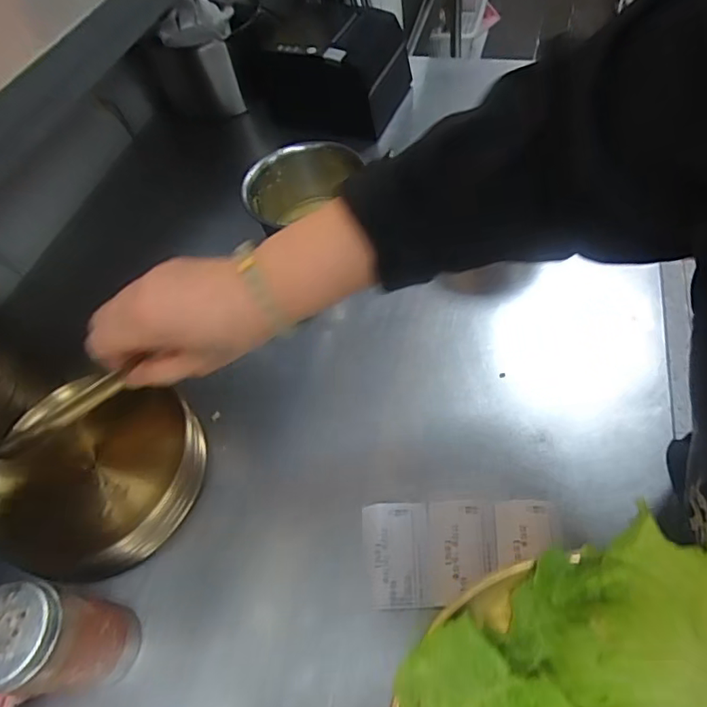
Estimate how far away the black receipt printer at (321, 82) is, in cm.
78.5
